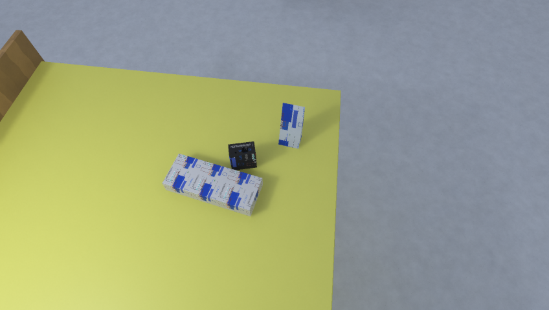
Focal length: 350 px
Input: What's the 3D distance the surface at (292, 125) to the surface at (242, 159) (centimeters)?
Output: 17.5 cm
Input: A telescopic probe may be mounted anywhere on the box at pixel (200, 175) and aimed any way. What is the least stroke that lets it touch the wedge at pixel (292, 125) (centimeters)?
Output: 14.5 cm
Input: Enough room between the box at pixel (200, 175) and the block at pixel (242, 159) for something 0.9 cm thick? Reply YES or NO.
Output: YES
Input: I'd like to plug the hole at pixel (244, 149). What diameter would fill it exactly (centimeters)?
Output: 2.0 cm
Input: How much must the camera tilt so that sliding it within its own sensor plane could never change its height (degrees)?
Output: 32 degrees
